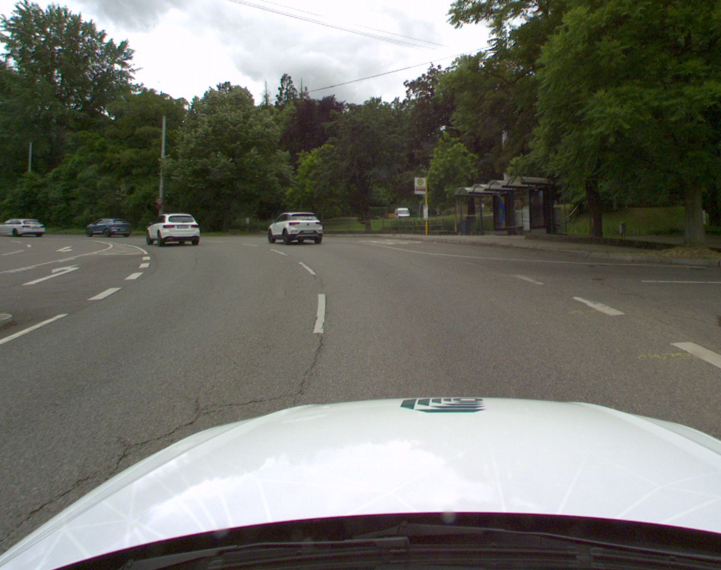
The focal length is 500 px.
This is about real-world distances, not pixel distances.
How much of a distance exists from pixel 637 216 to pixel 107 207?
166 feet

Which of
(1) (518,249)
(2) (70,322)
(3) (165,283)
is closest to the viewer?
(2) (70,322)

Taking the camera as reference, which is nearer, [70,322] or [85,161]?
[70,322]

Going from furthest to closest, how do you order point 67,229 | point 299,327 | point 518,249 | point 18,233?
point 67,229
point 18,233
point 518,249
point 299,327

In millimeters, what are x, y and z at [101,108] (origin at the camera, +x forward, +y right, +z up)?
(64870, -31284, 21776)

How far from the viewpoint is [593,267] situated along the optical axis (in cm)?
1197

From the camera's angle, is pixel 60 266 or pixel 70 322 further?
pixel 60 266

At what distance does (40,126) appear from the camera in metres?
62.3

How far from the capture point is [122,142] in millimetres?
60556

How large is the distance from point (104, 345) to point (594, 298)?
278 inches

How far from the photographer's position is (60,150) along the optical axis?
62.8 m

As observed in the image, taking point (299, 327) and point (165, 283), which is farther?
point (165, 283)

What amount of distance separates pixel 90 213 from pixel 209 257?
137ft

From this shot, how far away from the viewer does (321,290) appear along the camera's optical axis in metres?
10.4

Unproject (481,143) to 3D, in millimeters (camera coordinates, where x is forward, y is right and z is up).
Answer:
(42048, 10786, 12262)

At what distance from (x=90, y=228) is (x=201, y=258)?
41.0m

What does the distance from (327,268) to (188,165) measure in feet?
117

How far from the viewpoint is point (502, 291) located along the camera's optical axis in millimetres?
9230

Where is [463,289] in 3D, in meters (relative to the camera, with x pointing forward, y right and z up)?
(9.58, 2.03, -0.07)

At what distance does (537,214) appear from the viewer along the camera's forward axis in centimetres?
2289

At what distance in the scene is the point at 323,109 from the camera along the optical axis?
212 ft

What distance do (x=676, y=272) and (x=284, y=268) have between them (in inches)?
395

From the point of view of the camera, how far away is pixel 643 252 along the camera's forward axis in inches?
551
